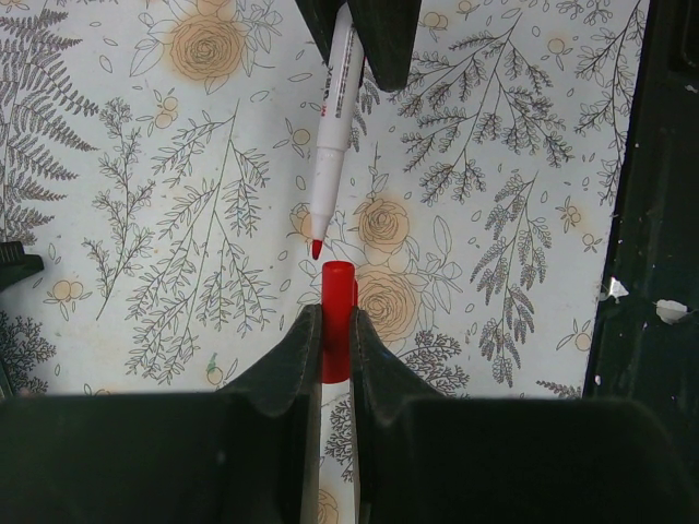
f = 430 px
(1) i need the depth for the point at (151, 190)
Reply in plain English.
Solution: 22.8 cm.
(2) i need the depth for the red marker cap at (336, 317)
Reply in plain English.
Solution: 14.0 cm.
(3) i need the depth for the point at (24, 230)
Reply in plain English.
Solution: 22.8 cm.
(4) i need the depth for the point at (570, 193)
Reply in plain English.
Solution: 22.1 cm.
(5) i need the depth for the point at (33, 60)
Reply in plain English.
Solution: 24.1 cm.
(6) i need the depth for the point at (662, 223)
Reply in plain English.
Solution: 22.0 cm.
